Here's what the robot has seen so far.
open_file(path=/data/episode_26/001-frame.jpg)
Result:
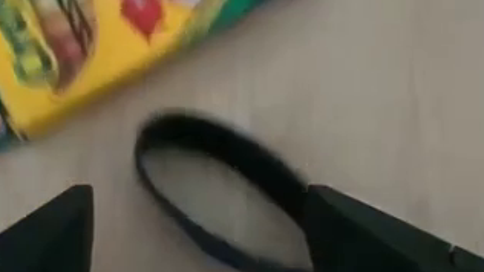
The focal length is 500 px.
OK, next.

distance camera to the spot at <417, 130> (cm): 14.8
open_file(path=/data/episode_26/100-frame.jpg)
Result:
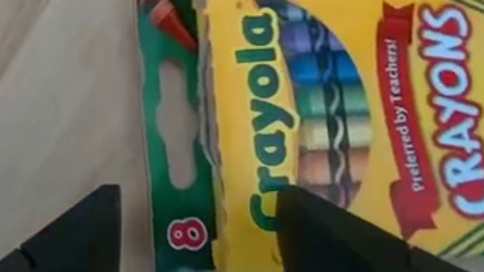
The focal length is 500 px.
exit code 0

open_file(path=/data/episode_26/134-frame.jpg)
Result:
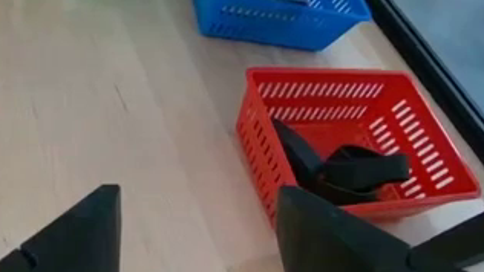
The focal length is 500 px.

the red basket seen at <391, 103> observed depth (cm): 43.2
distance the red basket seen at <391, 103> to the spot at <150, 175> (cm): 21.2
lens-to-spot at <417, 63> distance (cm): 53.4
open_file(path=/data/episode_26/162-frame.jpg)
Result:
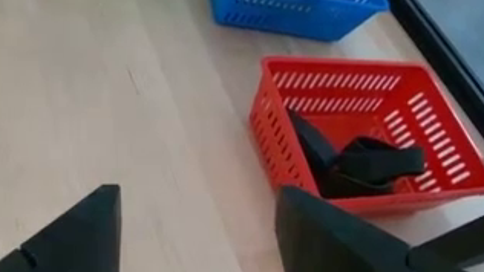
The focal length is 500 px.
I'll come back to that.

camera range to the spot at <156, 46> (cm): 39.3
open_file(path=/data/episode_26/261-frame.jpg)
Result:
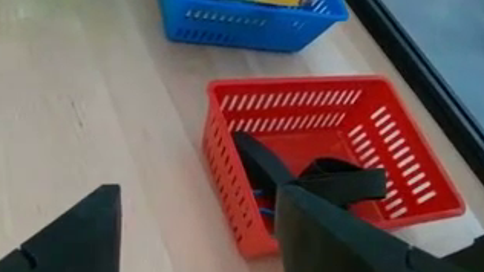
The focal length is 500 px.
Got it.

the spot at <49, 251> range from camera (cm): 6.9
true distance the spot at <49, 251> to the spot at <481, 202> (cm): 43.8
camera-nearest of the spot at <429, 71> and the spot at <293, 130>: spot at <293, 130>
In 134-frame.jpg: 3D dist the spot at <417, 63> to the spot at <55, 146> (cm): 37.6
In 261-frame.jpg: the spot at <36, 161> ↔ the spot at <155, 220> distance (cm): 8.5
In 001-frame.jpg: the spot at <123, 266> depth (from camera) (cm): 12.0
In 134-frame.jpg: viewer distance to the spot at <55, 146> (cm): 31.7
